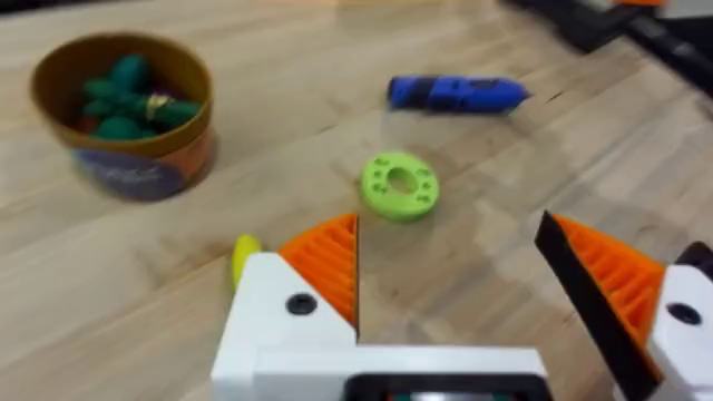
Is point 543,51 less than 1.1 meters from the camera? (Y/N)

Y

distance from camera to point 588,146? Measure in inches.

Roughly 23.9 inches from the viewpoint.

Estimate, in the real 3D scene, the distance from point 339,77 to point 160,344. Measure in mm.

That's roughly 396 millimeters.

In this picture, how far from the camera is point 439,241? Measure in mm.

Close to 449 millimeters.

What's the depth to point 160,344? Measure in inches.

About 13.0 inches.

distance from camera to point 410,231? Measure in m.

It's 0.447 meters away.

